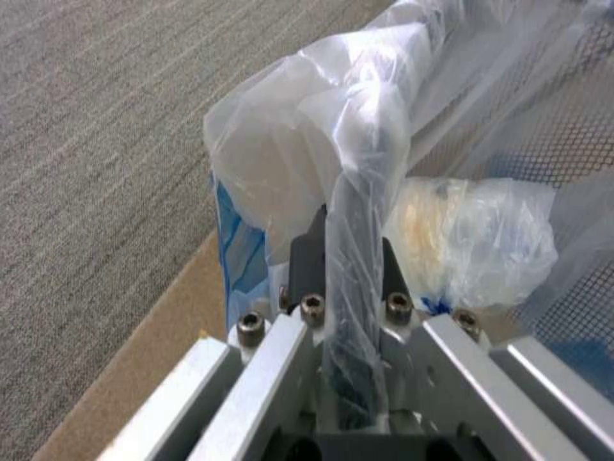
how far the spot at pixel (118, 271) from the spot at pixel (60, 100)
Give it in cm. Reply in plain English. Straight line: 28.8 cm.
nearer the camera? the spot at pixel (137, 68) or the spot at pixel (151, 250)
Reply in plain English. The spot at pixel (151, 250) is closer to the camera.
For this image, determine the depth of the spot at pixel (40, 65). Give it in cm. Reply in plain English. 57.3 cm from the camera.
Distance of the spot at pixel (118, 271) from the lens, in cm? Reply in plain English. 46.2 cm from the camera.
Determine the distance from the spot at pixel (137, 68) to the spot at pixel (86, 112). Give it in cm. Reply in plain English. Around 12.2 cm.
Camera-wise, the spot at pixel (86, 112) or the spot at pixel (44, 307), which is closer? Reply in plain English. Looks like the spot at pixel (44, 307).
